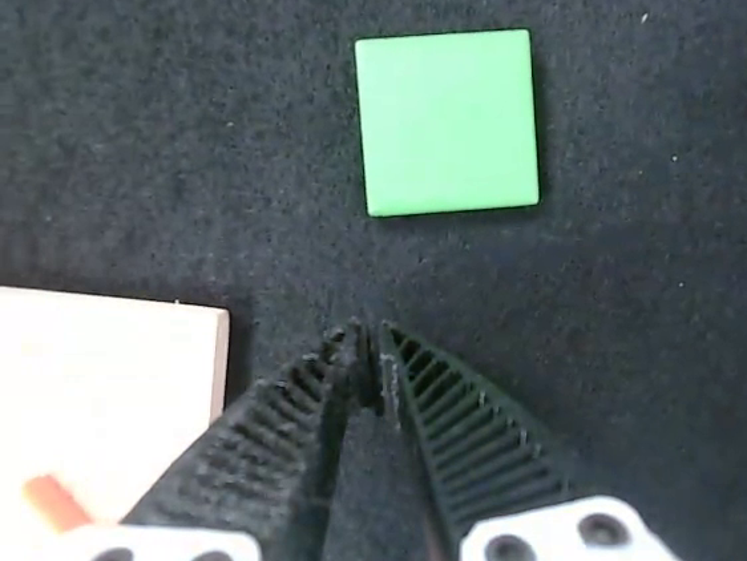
### I'm wondering whether the green square is less wide than 3 inches.
Yes.

